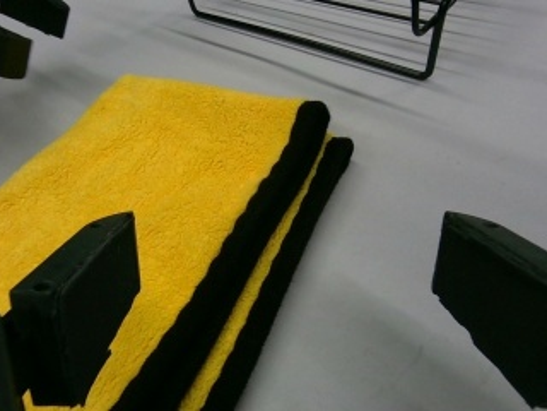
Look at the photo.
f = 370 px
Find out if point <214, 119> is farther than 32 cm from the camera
no
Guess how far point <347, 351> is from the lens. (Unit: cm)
around 12.6 cm
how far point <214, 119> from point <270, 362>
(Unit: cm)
around 11.6 cm
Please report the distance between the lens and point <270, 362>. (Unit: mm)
around 128 mm
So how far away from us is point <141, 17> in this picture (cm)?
around 31.6 cm
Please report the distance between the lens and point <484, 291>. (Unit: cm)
around 8.1 cm
